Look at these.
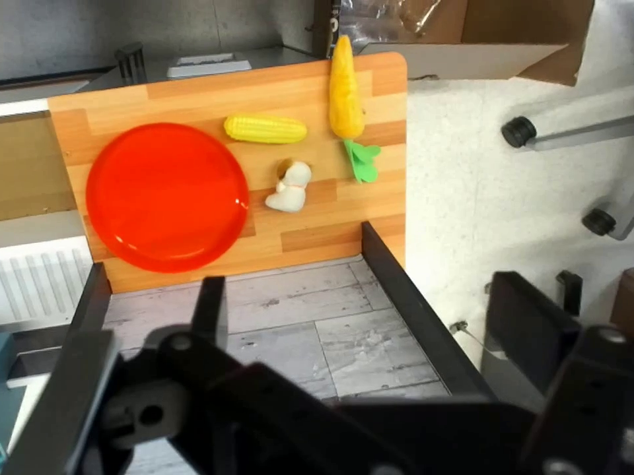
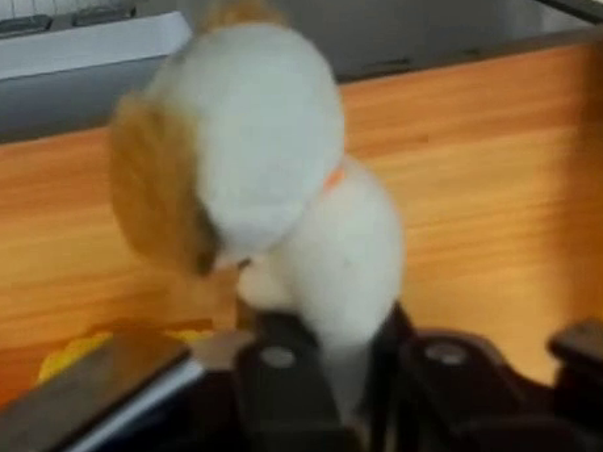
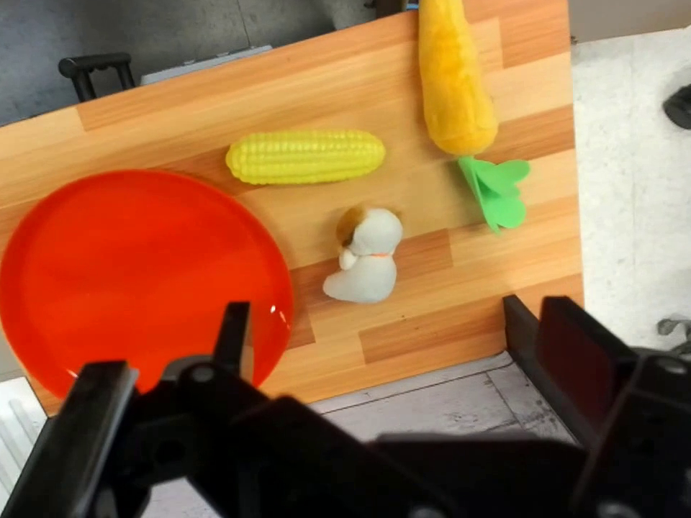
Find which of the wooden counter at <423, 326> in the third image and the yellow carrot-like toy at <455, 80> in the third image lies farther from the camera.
the wooden counter
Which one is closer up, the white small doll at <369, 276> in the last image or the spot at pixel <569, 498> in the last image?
the spot at pixel <569, 498> in the last image
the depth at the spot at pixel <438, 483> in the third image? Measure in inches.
3.4 in
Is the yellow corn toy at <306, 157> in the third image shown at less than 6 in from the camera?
no
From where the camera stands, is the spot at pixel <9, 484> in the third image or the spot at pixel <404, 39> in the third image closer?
the spot at pixel <404, 39> in the third image
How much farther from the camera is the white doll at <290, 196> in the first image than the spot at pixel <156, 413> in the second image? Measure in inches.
17.6 in
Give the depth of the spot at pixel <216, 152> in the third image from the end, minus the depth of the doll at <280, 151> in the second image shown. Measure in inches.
16.4 in
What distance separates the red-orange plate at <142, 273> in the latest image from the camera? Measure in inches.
13.4 in
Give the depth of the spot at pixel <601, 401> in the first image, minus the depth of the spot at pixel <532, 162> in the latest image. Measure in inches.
-9.9 in
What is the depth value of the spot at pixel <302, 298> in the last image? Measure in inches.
14.4 in
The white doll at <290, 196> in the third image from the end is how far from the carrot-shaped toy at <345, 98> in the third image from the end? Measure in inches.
4.9 in
